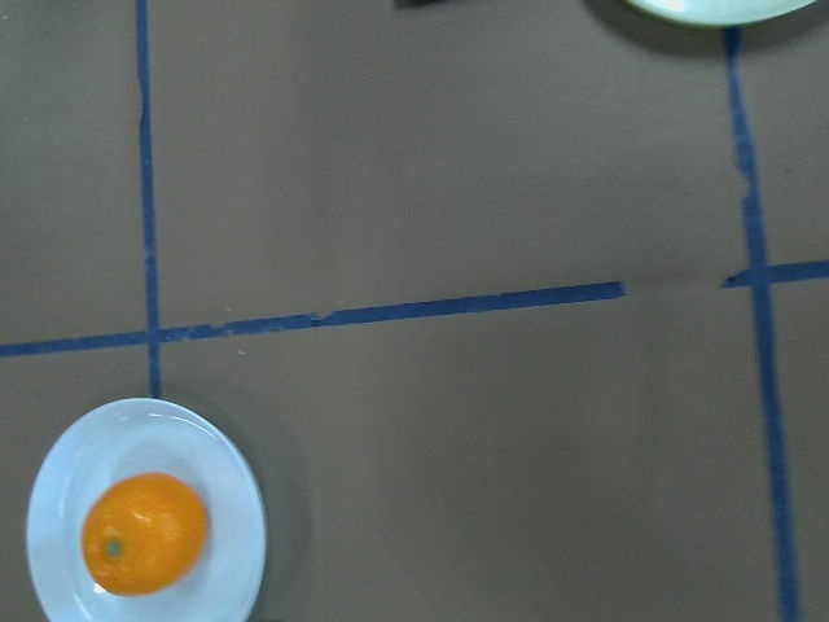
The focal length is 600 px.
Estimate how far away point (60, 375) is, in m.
0.45
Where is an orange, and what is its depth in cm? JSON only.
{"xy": [145, 530], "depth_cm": 37.3}
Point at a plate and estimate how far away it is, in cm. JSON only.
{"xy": [127, 437], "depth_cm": 43.0}
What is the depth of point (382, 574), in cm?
38.1
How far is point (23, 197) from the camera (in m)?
0.47
